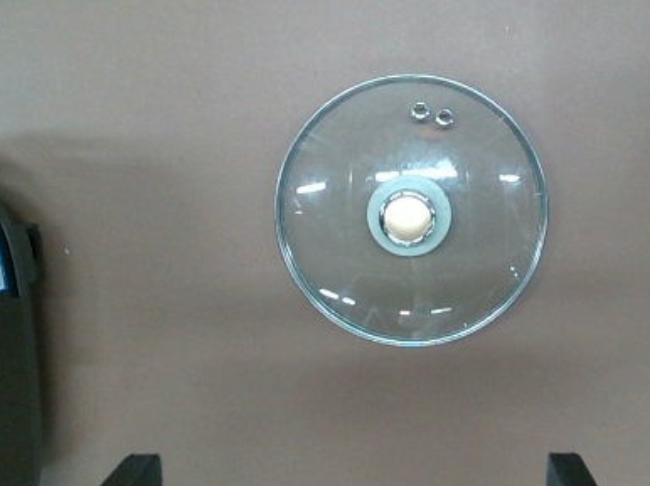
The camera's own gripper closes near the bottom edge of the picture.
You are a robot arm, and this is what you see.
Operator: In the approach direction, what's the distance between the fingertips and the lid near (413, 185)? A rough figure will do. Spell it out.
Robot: Three hundred eighty-one millimetres
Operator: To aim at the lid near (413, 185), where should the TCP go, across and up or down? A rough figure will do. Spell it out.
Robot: Right: twenty-three millimetres, up: fifty-nine millimetres
